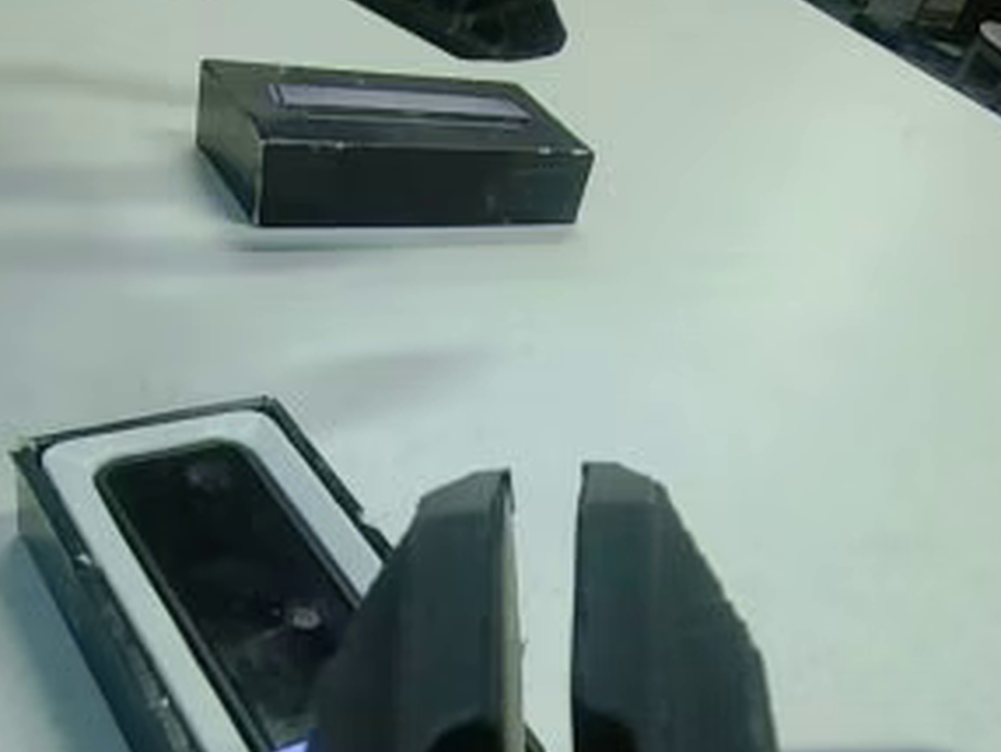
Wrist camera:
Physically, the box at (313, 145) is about 0.122 meters in length.
